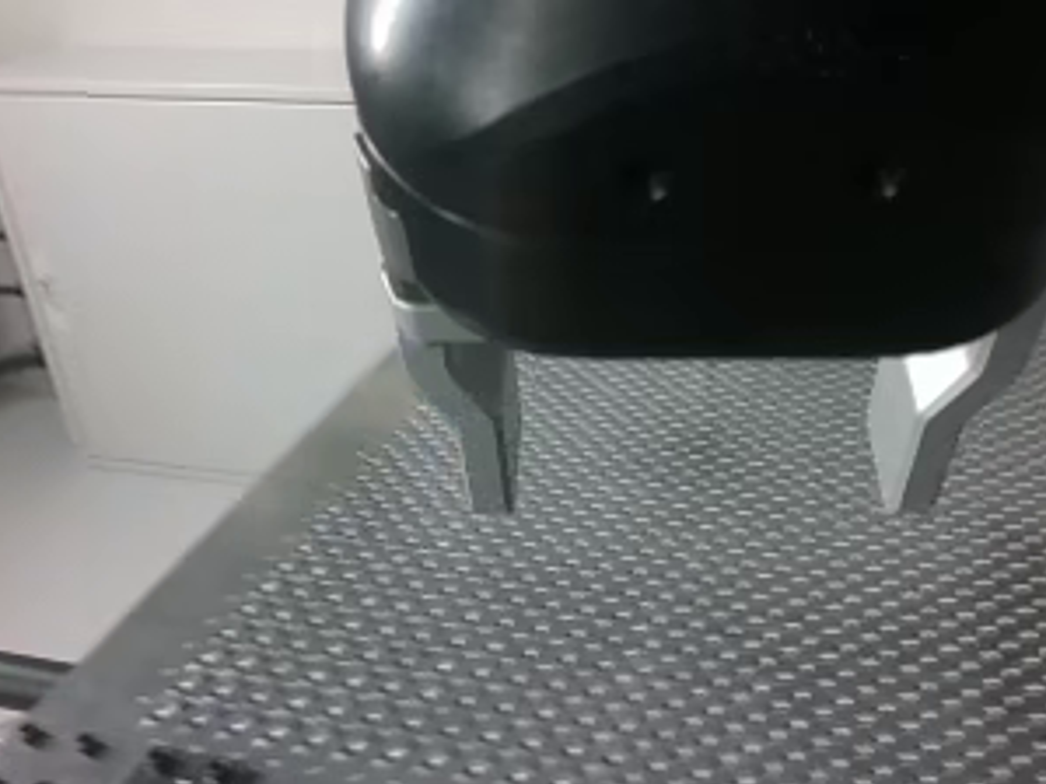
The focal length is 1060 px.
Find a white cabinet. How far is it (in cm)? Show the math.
Position in the image: (194, 264)
Opposite edges: (147, 50), (227, 473)
Apparent size = sqrt((227 - 147)^2 + (473 - 50)^2) = 430 px
True size ≈ 73.8 cm
Depth = focal length * true size / apparent size = 1060 * 73.8 / 430 = 181.9 cm
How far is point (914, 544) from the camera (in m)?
0.63
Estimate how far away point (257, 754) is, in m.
0.49
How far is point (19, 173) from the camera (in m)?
1.75
